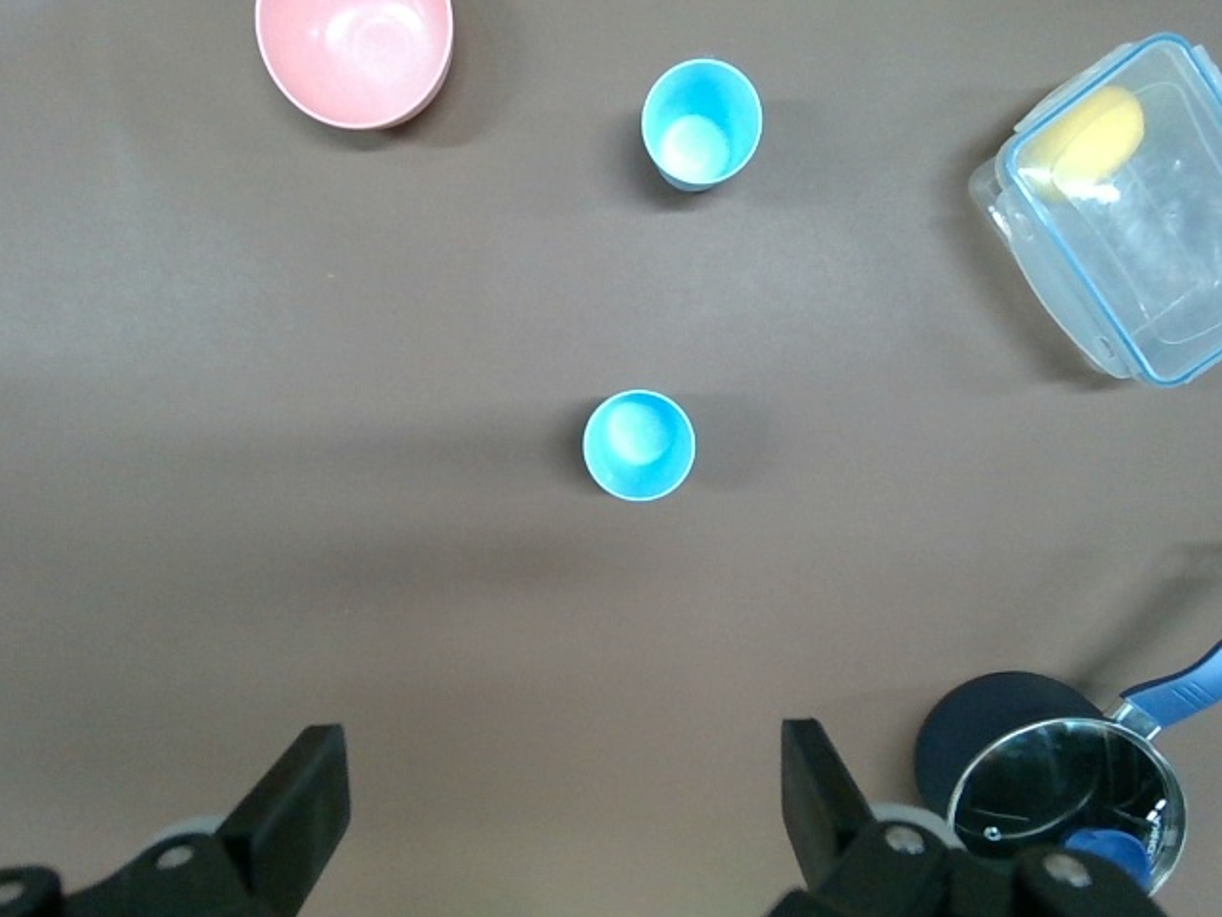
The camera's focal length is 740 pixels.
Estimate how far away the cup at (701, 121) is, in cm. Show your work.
Physical size ≈ 8.2 cm
Endpoints: (674, 67), (729, 176)
Apparent size = √((729 - 674)² + (176 - 67)²) = 122 px
Depth = focal length × physical size / apparent size = 740 × 8.2 / 122 = 49.7 cm
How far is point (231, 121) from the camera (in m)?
0.560
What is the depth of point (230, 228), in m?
0.574
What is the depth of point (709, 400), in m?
0.578
